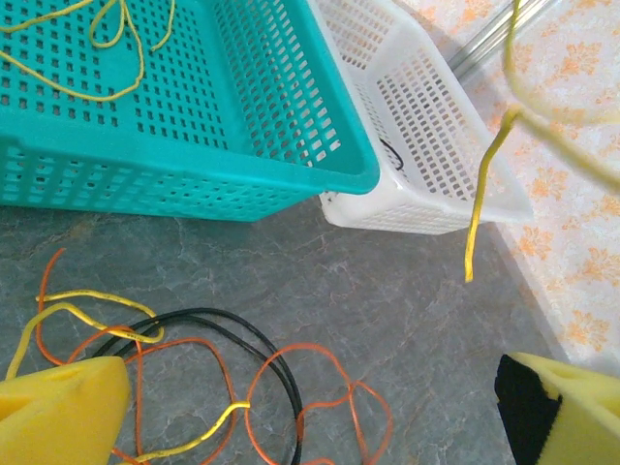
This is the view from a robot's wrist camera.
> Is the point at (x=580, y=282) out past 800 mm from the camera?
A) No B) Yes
A) No
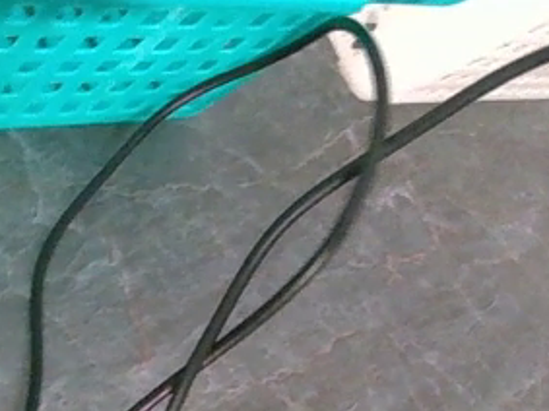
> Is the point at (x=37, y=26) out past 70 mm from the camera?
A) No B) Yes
B) Yes
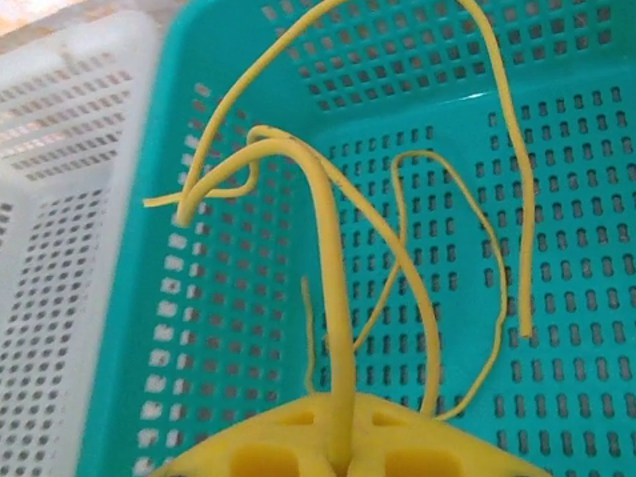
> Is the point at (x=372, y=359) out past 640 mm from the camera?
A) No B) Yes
A) No
